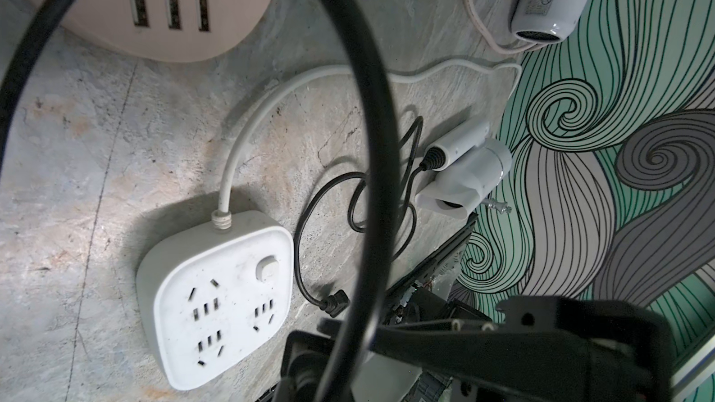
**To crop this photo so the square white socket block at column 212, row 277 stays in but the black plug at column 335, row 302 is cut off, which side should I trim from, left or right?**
right

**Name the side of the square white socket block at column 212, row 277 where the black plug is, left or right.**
right

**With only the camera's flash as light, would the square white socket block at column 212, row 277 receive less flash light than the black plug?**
no

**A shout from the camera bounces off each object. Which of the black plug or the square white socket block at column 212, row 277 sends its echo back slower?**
the black plug

